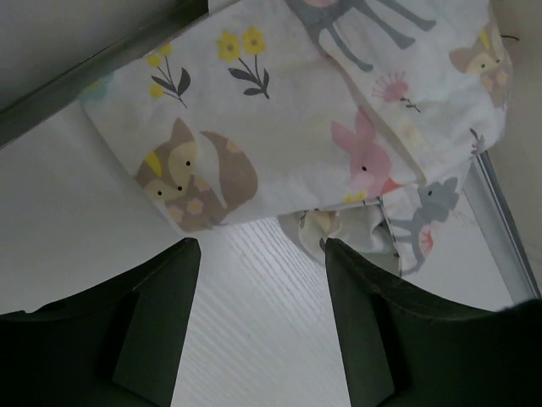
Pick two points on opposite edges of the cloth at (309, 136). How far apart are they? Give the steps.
Real size ≈ 23.5 cm
Opposite edges: (103, 136), (500, 136)
Size in the image = 500 - 103 = 397 px
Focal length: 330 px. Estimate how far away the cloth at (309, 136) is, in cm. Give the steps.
Distance = focal length × real size / size in the image = 330 × 23.5 / 397 = 19.5 cm
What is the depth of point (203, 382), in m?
0.213
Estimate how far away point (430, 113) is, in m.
0.194
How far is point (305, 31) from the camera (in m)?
0.185
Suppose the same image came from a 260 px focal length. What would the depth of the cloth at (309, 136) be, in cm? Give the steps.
Distance = focal length × real size / size in the image = 260 × 23.5 / 397 = 15.4 cm
